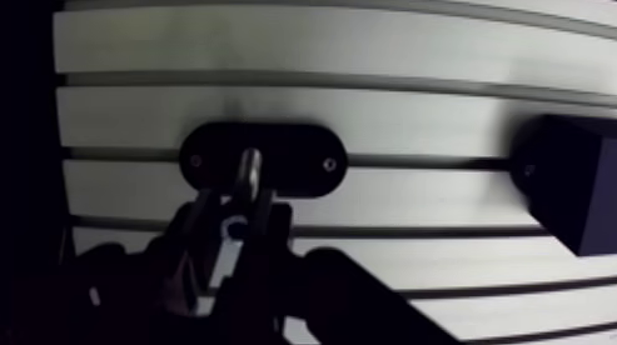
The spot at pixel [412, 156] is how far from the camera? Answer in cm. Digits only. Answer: 31.2
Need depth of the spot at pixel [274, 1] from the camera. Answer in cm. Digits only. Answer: 28.0
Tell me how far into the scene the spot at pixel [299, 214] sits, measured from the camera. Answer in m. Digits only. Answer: 0.316
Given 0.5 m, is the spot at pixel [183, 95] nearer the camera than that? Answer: Yes
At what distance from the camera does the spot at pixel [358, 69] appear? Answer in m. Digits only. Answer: 0.287
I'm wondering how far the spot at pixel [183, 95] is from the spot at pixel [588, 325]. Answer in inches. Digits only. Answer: 14.8
